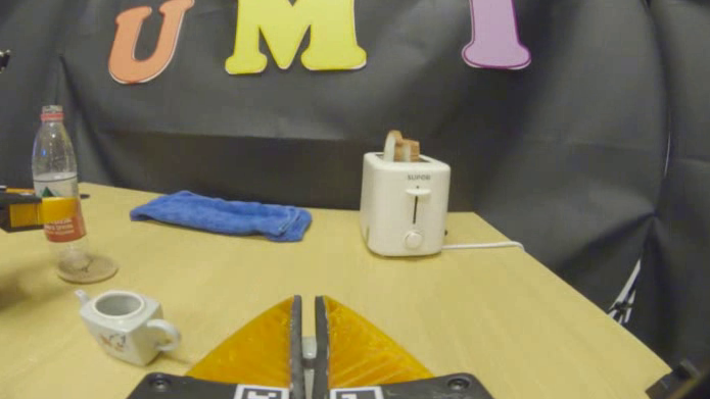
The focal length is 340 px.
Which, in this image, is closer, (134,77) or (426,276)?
(426,276)

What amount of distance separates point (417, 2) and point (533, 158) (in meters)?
0.452

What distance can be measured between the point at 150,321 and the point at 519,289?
426mm

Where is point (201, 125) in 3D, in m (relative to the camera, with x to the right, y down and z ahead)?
(-0.377, -0.202, 0.714)

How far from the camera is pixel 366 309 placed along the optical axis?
36.1 cm

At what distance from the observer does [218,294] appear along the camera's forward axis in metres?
0.359

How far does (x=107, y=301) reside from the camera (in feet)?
0.669

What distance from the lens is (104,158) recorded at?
77.1 centimetres

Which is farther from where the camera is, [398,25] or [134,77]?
[134,77]

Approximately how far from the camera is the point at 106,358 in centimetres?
19.0

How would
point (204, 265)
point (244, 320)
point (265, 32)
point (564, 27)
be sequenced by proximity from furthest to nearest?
point (265, 32)
point (564, 27)
point (204, 265)
point (244, 320)

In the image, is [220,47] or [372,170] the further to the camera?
[220,47]

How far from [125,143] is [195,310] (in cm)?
71.8

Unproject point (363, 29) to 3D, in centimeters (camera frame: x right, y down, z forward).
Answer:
(2.8, -41.1, 60.7)

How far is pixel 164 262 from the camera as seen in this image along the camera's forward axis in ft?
1.347

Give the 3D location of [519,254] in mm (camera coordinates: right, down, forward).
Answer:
(285, 116, 504)

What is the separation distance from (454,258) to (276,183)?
44.3 centimetres

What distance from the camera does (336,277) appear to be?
17.46 inches

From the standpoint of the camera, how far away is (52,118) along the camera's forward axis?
9.59 inches

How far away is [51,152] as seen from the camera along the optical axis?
24.2 centimetres

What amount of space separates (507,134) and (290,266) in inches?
20.18

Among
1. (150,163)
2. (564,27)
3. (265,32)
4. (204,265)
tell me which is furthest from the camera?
(150,163)

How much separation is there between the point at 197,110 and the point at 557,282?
85.1 centimetres
